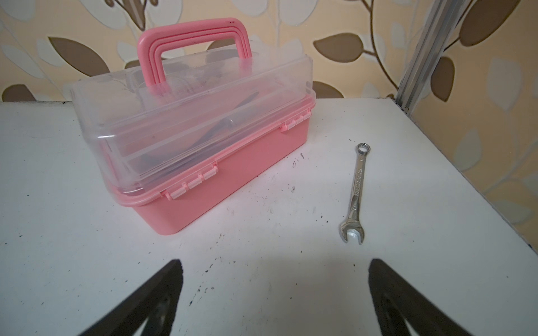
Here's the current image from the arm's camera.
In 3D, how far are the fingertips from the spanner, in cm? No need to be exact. 19
